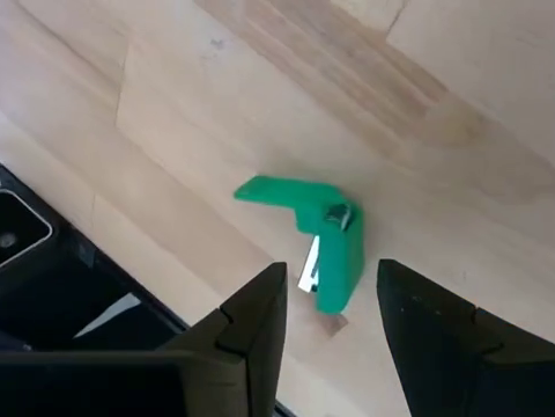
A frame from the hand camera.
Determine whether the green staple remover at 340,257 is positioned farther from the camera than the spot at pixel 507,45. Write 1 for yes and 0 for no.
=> 1
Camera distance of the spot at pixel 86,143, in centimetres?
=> 19.1 centimetres
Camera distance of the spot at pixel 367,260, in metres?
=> 0.137 metres
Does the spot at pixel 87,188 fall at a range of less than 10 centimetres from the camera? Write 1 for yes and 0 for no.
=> 0
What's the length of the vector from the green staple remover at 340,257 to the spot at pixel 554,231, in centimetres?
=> 6.1 centimetres
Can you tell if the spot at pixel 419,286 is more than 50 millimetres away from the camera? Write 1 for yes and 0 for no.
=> 1
